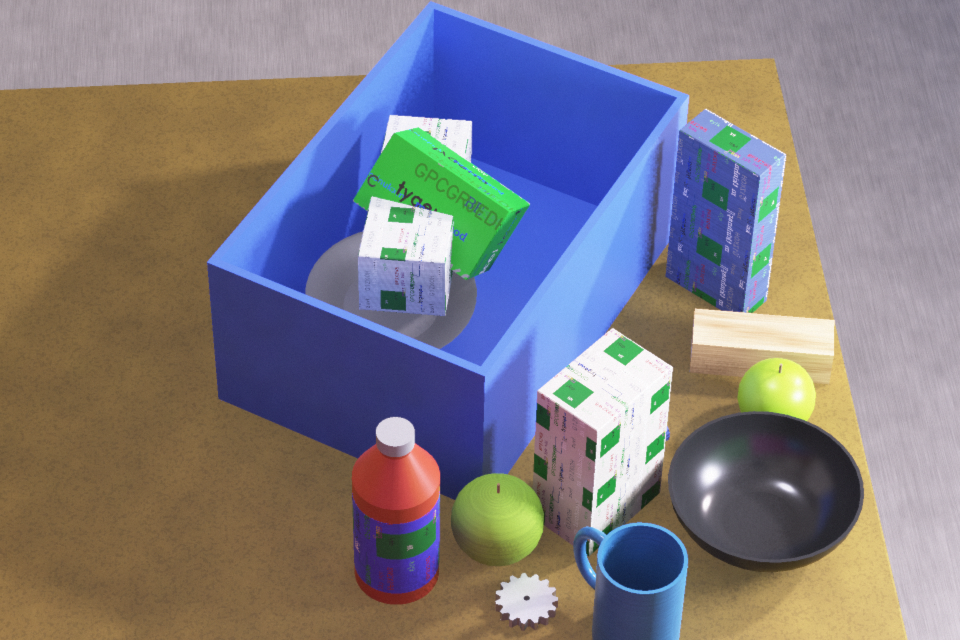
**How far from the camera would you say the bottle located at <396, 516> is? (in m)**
The scene depth at the bottle located at <396, 516> is 2.13 m.

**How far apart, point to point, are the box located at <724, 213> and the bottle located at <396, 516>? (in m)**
Measured point to point, the box located at <724, 213> and the bottle located at <396, 516> are 0.44 m apart.

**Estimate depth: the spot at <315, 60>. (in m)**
Judging by eye, the spot at <315, 60> is 3.60 m from the camera.

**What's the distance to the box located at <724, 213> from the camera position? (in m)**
The box located at <724, 213> sits 2.36 m from the camera.

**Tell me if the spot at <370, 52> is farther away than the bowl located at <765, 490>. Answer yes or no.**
yes

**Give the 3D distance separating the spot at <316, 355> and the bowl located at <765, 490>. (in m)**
The real-world distance between the spot at <316, 355> and the bowl located at <765, 490> is approximately 0.40 m.

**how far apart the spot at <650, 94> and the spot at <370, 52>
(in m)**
The segment joining the spot at <650, 94> and the spot at <370, 52> has a length of 1.26 m.

